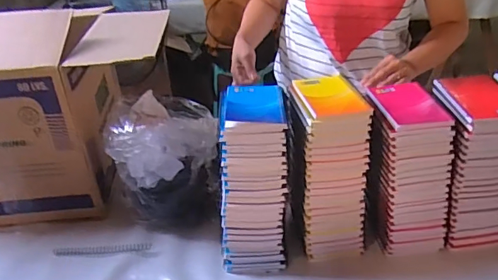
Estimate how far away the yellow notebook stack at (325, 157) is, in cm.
72.1
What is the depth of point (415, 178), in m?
0.665
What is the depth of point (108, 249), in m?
0.778
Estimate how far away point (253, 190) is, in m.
0.662
